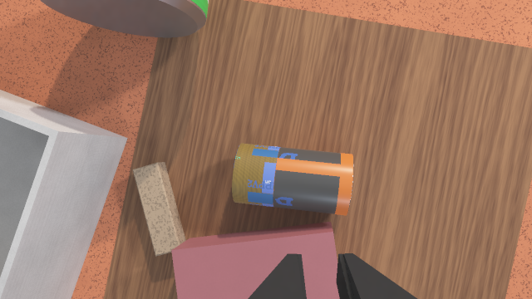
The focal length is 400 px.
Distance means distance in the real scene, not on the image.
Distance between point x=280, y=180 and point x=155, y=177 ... 8 cm
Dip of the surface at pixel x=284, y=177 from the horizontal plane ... 4 deg
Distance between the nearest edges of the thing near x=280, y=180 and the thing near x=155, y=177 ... 4 cm
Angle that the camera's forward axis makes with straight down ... 7 deg
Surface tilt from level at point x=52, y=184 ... 90 deg
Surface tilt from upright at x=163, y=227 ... 90 deg
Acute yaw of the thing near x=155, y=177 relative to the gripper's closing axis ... 75 deg
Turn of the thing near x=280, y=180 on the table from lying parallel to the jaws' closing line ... 6 deg
